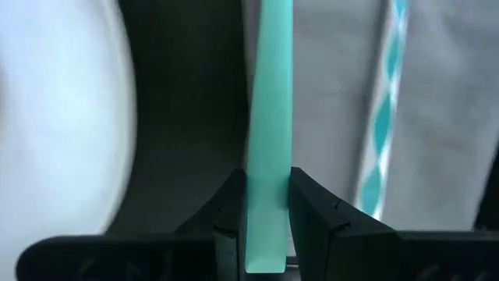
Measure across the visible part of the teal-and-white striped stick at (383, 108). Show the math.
Real span: about 1.2 cm
Edges: (370, 107), (395, 110)
Span in the image = sqrt((395 - 370)^2 + (110 - 107)^2) = 25 px
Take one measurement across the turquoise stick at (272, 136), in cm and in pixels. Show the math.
Real span: about 1.6 cm
Edges: (249, 135), (291, 137)
Span in the image = sqrt((291 - 249)^2 + (137 - 135)^2) = 42 px
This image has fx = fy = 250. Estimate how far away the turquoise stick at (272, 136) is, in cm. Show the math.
Distance = focal length * real span / span in the image = 250 * 1.6 / 42 = 9.5 cm
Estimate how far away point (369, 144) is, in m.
0.132
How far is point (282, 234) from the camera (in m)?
0.096
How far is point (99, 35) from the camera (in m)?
0.123
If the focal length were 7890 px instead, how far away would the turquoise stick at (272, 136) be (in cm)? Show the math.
Distance = focal length * real span / span in the image = 7890 * 1.6 / 42 = 300.6 cm
